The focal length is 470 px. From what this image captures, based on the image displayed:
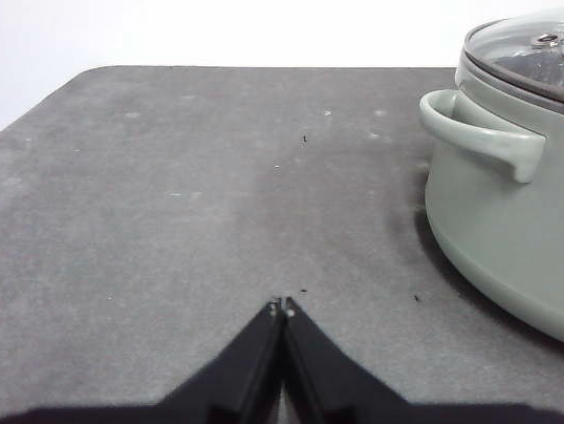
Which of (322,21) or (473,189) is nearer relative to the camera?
(473,189)

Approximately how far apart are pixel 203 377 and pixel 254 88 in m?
0.614

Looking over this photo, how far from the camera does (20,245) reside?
0.352m

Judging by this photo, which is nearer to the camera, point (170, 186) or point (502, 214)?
point (502, 214)

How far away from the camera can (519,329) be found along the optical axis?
27.7cm

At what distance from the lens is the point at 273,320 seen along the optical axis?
112 mm

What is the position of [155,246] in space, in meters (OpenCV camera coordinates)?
(-0.093, 0.025, 0.350)

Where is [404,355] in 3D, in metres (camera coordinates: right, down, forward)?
(0.067, 0.079, 0.262)

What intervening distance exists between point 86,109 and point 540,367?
55.3 centimetres

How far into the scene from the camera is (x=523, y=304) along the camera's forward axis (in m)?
0.256

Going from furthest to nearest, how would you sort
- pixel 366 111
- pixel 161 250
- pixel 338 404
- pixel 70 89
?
1. pixel 70 89
2. pixel 366 111
3. pixel 161 250
4. pixel 338 404

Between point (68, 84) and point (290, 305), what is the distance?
67.4 centimetres

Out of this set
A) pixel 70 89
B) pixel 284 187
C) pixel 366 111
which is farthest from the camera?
pixel 70 89

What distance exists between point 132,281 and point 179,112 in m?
0.318

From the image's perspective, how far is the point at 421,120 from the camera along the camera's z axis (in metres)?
0.249

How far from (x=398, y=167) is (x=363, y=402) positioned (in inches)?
15.67

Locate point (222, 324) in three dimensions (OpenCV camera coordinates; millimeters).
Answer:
(-35, 67, 282)

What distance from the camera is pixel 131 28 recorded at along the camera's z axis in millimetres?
730

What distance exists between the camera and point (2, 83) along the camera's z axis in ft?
2.526

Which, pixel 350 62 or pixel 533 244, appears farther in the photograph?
pixel 350 62

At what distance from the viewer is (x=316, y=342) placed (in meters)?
0.101

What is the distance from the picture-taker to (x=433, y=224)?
319 mm

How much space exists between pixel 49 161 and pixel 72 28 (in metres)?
0.355
